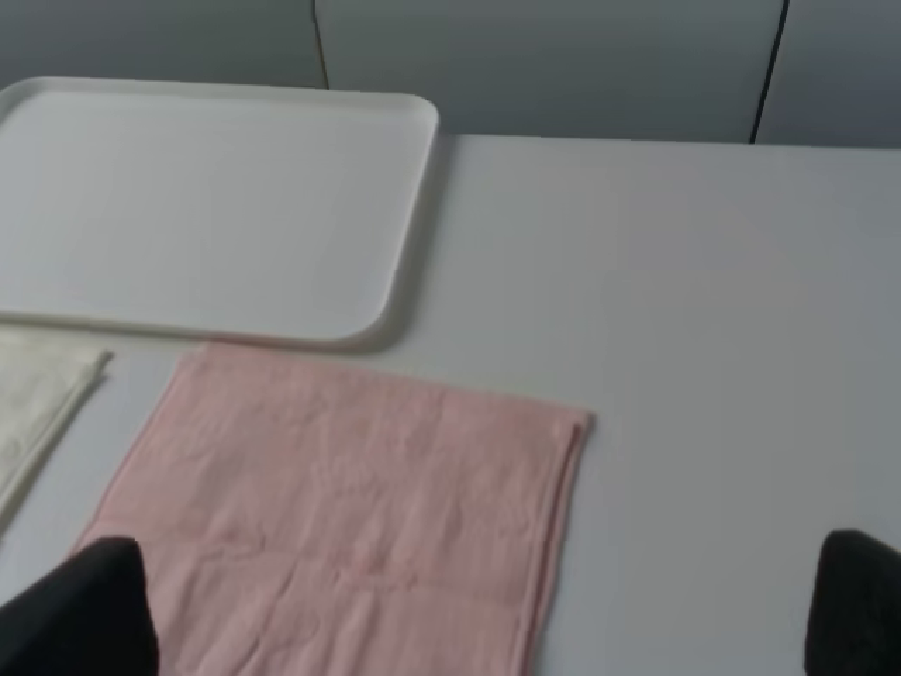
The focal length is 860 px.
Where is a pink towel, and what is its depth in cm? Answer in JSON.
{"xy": [352, 520], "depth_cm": 45.1}
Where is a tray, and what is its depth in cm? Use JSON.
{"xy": [211, 210], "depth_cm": 60.2}
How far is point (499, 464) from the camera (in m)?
0.47
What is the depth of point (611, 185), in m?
0.61
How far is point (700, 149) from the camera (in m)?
0.63
